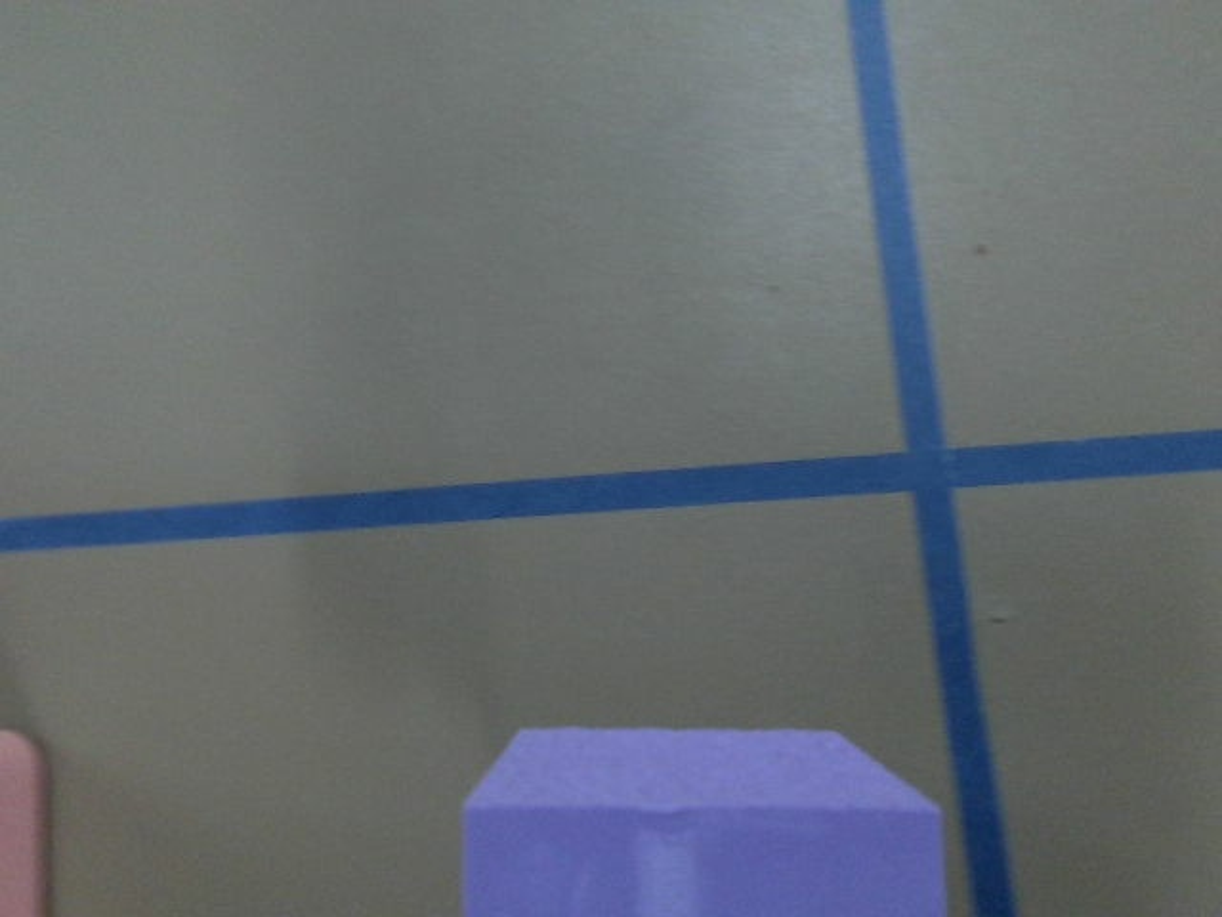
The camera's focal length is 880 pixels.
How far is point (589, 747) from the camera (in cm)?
13.2
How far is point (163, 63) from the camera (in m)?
0.281
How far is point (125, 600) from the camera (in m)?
0.257
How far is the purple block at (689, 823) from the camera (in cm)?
10.4
